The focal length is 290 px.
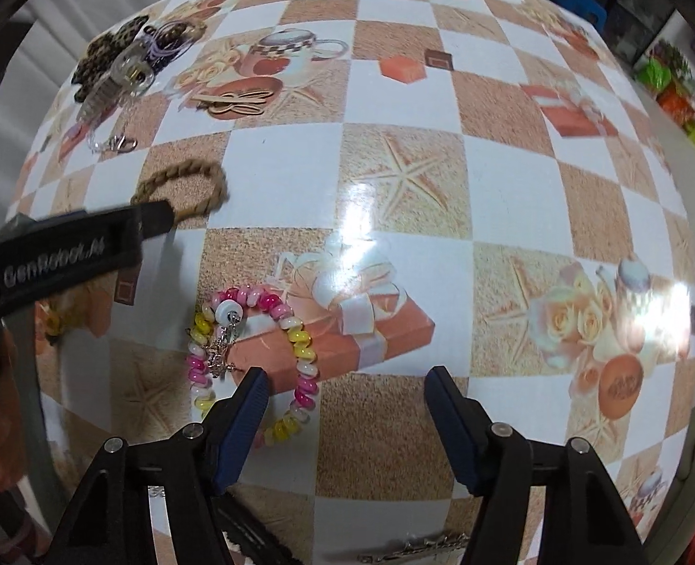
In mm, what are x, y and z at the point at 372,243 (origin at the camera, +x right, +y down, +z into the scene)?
(12, -18, 133)

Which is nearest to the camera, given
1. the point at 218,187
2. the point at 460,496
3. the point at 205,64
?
the point at 460,496

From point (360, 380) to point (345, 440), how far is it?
29mm

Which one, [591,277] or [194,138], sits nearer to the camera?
[591,277]

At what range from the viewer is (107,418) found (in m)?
0.12

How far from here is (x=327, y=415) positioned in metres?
0.12

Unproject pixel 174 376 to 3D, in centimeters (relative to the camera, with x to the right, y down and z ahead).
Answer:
(-8.9, 4.7, 12.6)

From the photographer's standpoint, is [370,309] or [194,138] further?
[194,138]

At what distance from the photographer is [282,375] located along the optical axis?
124mm

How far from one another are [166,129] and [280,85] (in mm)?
84

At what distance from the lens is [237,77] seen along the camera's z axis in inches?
6.28

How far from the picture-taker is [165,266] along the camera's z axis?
0.14 metres

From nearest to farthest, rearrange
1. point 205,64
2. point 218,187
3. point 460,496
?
point 460,496 → point 218,187 → point 205,64

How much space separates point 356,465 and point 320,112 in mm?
186

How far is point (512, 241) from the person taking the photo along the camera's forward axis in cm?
13.1

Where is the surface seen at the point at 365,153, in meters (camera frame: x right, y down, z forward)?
(0.010, -0.067, 0.142)

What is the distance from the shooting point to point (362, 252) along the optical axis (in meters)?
0.13

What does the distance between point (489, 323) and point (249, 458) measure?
0.13 m

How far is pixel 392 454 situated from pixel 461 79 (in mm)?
225

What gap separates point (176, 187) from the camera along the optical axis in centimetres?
14.5

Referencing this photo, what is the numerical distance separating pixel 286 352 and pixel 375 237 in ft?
0.22

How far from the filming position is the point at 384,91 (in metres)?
0.15

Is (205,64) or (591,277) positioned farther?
(205,64)
